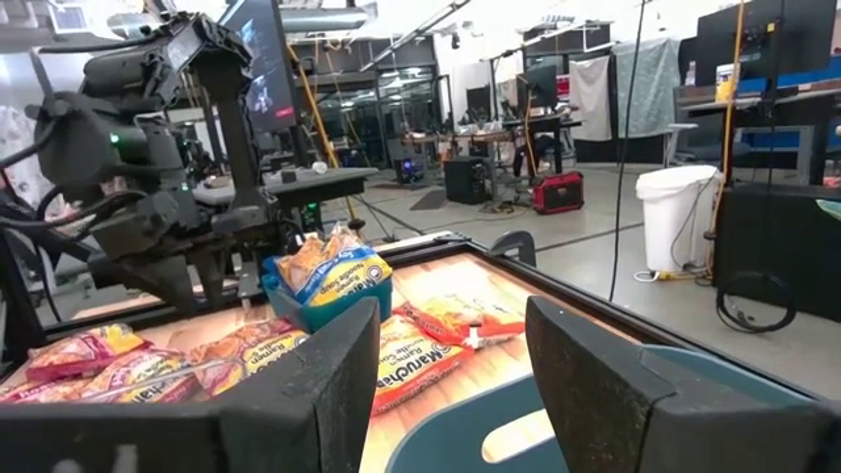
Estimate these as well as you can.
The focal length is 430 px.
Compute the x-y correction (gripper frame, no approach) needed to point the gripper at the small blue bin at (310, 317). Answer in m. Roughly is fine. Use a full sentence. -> In the end effector's frame, pointing the fingers straight at the small blue bin at (310, 317) calls for a shift of 0.14 m left and 0.21 m down.
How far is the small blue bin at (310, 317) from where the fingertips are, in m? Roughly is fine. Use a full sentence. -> From the end effector fingertips to the small blue bin at (310, 317) it is 0.43 m.
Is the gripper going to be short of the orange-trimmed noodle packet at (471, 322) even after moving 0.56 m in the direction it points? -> No.
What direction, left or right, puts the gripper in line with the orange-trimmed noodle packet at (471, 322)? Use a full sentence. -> With the gripper as reference, the orange-trimmed noodle packet at (471, 322) sits to the right.
